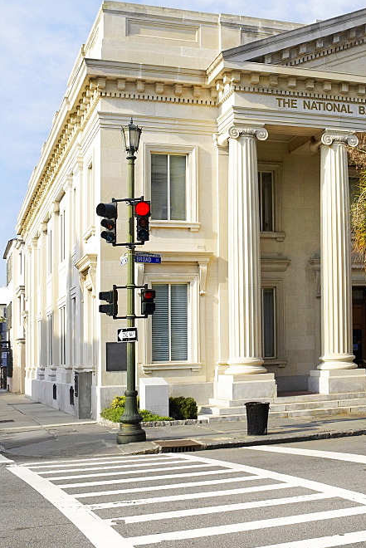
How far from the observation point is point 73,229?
34413mm

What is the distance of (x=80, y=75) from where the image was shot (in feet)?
89.6

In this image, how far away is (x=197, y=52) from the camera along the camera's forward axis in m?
27.6

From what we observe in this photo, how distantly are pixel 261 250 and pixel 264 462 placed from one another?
15.0m

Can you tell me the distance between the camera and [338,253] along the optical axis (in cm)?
2705

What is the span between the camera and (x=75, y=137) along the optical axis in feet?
107

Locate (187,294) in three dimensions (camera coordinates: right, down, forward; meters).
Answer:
(0.16, 0.64, 27.46)

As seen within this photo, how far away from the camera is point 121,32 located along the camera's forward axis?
27.0 metres

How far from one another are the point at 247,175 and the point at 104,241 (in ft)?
16.1

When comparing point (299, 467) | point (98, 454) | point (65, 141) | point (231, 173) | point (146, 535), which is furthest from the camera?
point (65, 141)

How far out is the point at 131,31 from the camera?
89.5ft

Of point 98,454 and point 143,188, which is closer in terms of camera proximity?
point 98,454

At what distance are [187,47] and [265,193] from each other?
589 cm

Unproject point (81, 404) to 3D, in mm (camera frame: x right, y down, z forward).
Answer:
(-3198, 4120, 27522)

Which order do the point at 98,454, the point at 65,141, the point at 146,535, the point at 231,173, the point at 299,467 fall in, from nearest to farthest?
the point at 146,535 < the point at 299,467 < the point at 98,454 < the point at 231,173 < the point at 65,141

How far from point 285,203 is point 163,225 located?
5158 mm

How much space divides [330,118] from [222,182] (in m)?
4.05

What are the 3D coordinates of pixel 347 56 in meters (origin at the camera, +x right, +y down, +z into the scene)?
(5.45, -7.22, 27.96)

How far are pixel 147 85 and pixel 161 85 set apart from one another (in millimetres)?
449

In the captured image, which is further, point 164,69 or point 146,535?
point 164,69

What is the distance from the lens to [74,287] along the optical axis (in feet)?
112

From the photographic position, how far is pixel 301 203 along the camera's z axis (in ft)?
98.6

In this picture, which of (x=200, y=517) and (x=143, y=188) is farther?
(x=143, y=188)
